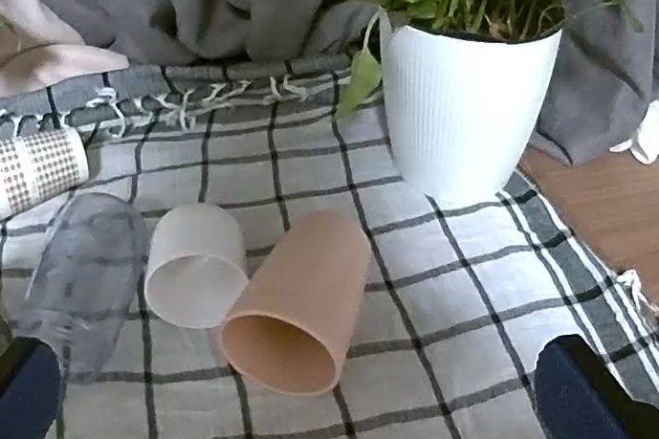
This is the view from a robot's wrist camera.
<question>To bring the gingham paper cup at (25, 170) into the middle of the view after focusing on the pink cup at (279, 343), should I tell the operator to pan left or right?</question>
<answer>Left.</answer>
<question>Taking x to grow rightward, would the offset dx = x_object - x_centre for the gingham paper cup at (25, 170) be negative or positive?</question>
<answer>Negative.</answer>
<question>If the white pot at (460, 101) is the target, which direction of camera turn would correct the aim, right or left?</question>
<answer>Right.</answer>
